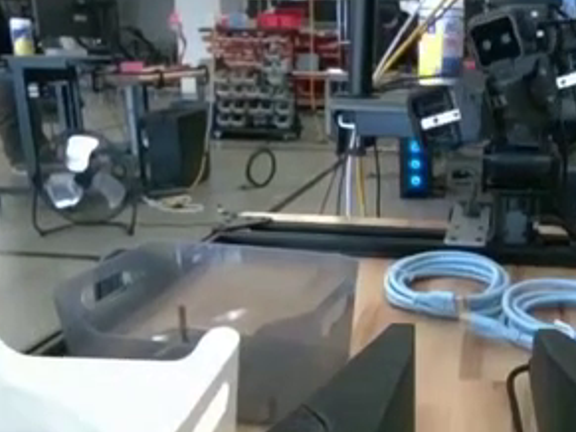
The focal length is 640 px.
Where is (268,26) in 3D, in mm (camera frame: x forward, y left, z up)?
(4083, 98, 1158)

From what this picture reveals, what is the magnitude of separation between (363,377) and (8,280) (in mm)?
2713

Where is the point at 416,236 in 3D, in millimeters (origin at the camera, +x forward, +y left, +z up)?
(608, -125, -20)

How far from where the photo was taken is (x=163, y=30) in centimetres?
416.2

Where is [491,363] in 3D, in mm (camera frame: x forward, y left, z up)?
(392, -130, -95)

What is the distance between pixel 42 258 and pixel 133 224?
44.8cm

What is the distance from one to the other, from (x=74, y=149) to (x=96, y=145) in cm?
9.9

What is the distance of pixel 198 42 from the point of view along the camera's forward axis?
416.9 cm

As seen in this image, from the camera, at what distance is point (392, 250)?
581 mm

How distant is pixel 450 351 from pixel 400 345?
33.4 centimetres

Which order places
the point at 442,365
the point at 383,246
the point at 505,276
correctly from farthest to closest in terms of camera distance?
1. the point at 383,246
2. the point at 505,276
3. the point at 442,365

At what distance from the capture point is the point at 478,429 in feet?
1.098

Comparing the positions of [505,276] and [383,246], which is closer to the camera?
[505,276]

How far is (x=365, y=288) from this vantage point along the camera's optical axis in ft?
1.653

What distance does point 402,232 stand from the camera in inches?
24.13

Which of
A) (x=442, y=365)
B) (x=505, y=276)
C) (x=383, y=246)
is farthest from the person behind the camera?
(x=383, y=246)

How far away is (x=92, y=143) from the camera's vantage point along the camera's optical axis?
3.352 metres

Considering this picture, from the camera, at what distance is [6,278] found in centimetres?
261.2

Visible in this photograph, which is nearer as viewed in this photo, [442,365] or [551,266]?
[442,365]

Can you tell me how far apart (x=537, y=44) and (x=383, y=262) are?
0.220 meters

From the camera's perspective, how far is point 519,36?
48.6 cm

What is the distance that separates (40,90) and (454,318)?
332.2cm
